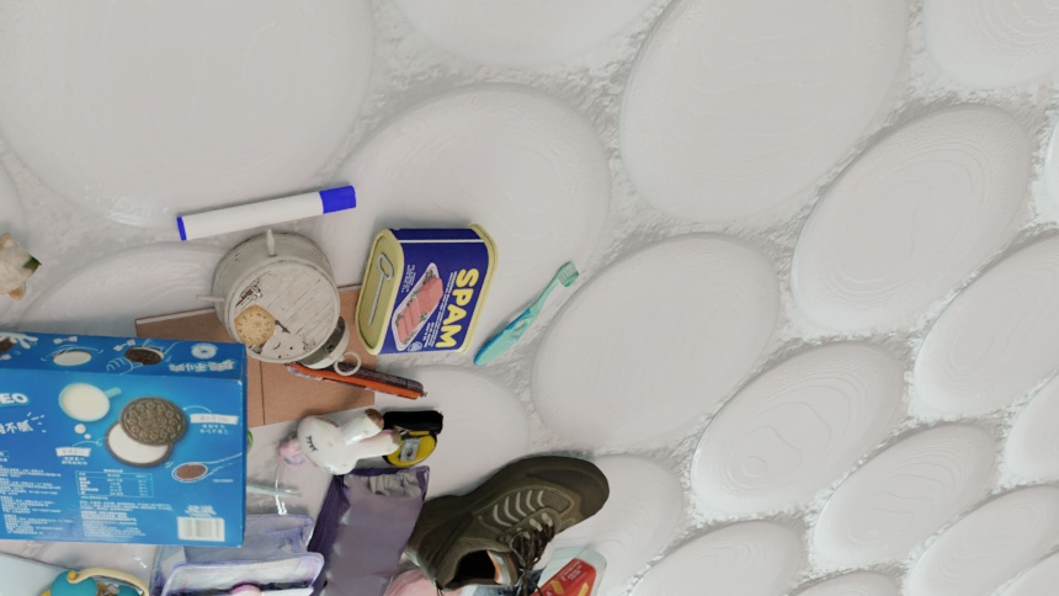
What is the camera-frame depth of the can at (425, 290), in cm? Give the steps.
Edge pixels: (359, 290), (489, 290)
Actual span across the line of sight ≈ 11.1 cm
Span in the image = 489 - 359 = 130 px
Focal length ≈ 1130 px
Distance = focal length · actual span / span in the image = 1130 · 11.1 / 130 = 96.5 cm
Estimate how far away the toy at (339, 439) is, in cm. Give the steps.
Edge pixels: (280, 455), (399, 441)
Actual span across the line of sight ≈ 11.4 cm
Span in the image = √((399 - 280)² + (455 - 441)²) = 120 px
Distance = focal length · actual span / span in the image = 1130 · 11.4 / 120 = 107.3 cm
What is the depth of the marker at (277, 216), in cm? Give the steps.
Edge pixels: (178, 230), (356, 197)
Actual span across the line of sight ≈ 14.4 cm
Span in the image = √((356 - 178)² + (230 - 197)²) = 181 px
Distance = focal length · actual span / span in the image = 1130 · 14.4 / 181 = 89.9 cm
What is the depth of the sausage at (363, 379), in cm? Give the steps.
Edge pixels: (287, 363), (425, 392)
Actual span across the line of sight ≈ 12.9 cm
Span in the image = √((425 - 287)² + (392 - 363)²) = 141 px
Distance = focal length · actual span / span in the image = 1130 · 12.9 / 141 = 103.4 cm
